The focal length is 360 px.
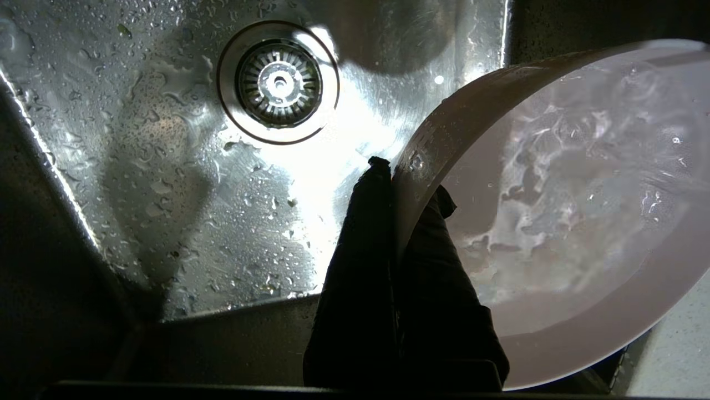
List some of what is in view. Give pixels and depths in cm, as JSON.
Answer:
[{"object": "wet sink", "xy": [333, 166], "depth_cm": 40.1}]

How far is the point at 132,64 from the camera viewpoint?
318 mm

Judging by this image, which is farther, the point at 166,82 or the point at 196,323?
the point at 196,323

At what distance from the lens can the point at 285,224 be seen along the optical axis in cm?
42.9

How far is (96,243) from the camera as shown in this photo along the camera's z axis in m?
0.401

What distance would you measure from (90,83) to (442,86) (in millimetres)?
331

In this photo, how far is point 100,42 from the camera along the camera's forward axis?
30.5 cm

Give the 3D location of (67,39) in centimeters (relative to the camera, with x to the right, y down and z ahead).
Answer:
(-24.6, -13.8, 30.1)

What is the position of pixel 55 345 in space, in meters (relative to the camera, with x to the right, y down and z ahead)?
(-0.287, 0.133, 0.335)

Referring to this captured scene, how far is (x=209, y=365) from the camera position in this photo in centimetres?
42.0

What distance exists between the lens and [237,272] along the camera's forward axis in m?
0.451

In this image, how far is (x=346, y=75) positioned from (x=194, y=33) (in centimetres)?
14.0

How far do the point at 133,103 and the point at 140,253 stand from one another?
0.588 ft

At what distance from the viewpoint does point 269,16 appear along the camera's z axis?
0.317 m

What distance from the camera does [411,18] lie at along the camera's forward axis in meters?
0.335

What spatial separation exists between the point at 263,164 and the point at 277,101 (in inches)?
2.72

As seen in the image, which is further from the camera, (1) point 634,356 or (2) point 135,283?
(2) point 135,283
